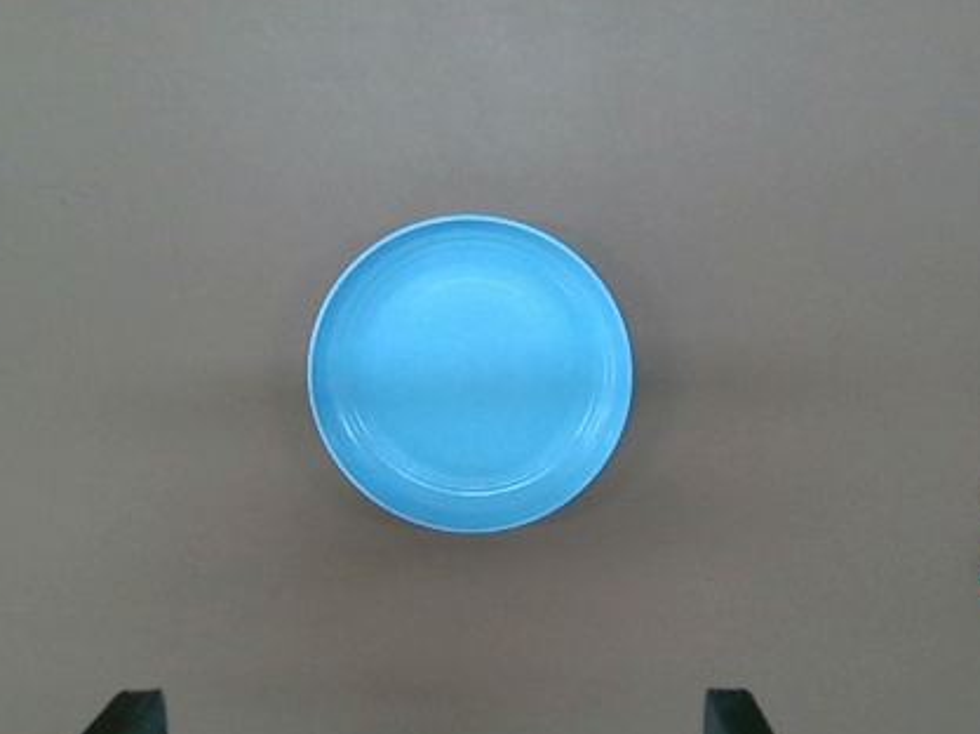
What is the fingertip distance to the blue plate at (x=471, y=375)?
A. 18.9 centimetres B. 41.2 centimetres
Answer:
B. 41.2 centimetres
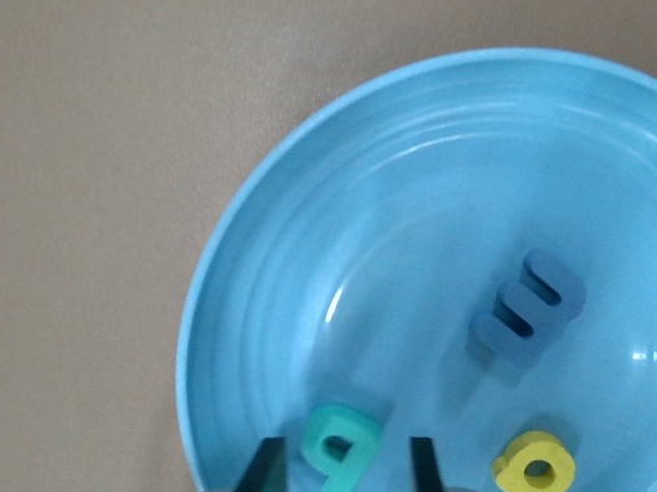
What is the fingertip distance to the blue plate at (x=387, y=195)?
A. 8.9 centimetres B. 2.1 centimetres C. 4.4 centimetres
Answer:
A. 8.9 centimetres
